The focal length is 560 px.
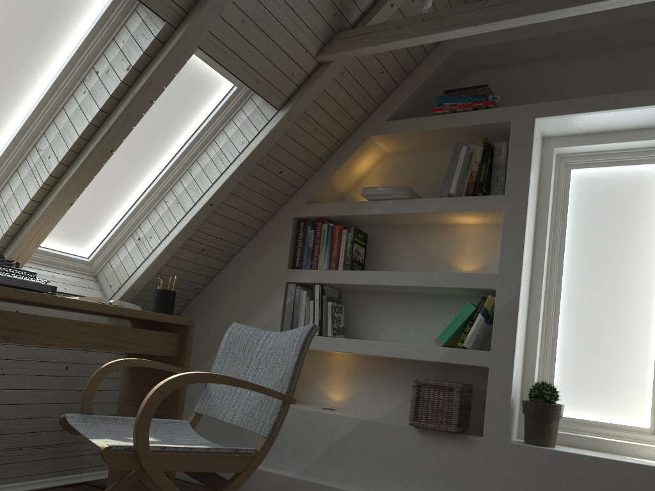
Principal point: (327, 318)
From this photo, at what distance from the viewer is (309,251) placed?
279 centimetres

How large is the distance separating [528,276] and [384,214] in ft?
2.28

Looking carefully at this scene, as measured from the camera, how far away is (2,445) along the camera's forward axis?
231 cm

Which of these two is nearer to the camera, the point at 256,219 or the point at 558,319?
the point at 558,319

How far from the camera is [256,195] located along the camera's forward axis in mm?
2692

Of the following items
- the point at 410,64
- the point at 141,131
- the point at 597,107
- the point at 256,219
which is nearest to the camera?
the point at 597,107

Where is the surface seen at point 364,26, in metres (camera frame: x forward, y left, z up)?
(2.13, -0.14, 1.11)

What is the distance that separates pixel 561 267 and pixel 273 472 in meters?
1.60

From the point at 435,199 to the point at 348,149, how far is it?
0.54 meters

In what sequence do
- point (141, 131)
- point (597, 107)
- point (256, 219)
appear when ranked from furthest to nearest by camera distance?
point (256, 219) → point (141, 131) → point (597, 107)

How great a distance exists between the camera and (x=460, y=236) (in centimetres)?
261

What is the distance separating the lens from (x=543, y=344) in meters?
2.46

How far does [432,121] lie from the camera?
8.30 feet

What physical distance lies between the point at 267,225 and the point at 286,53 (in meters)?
0.95

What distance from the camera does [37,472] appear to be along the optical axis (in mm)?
2453

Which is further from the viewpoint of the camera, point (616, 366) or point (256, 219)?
point (256, 219)

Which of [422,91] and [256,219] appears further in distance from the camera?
[256,219]

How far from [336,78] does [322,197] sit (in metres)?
0.63

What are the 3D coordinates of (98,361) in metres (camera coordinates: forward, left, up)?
(2.70, 1.10, -0.21)

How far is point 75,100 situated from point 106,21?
11.3 inches

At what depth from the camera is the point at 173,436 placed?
168 cm

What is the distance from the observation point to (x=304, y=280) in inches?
109

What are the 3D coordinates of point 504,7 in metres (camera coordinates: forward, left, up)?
(1.87, -0.59, 1.03)
